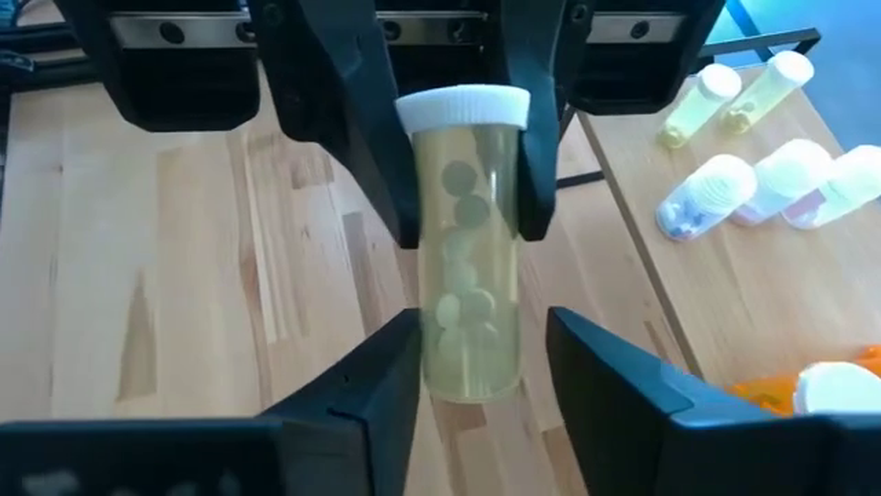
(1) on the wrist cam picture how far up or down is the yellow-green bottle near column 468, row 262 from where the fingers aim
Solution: up: 0.8 in
